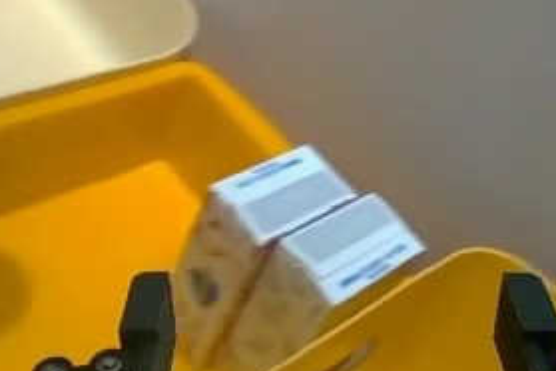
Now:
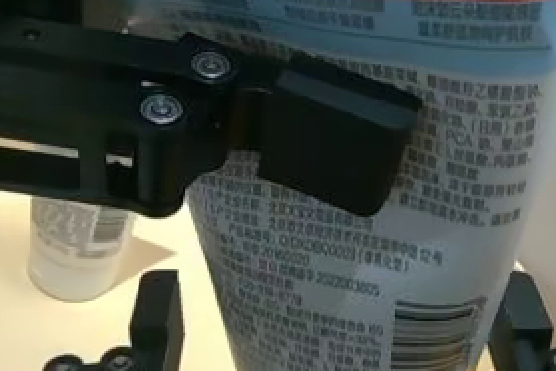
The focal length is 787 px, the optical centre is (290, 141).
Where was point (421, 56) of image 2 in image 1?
out of view
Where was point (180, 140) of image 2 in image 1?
out of view
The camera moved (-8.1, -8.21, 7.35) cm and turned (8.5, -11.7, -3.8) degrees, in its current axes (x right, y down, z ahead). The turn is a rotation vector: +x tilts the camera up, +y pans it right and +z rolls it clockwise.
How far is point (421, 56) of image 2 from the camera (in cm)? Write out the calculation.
Same point in image 1: out of view, so can't triangulate
Depth ≈ 9.1 cm
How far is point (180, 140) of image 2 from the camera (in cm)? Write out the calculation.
Same point in image 1: out of view, so can't triangulate
Depth ≈ 9.6 cm
